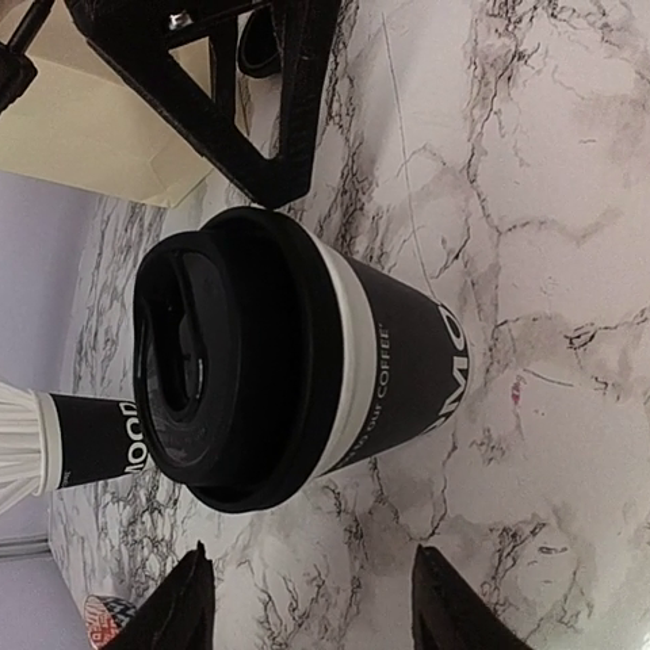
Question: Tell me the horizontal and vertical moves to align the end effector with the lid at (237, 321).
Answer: 1.7 cm left; 4.7 cm up

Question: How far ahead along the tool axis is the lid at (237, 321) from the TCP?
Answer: 3.2 cm

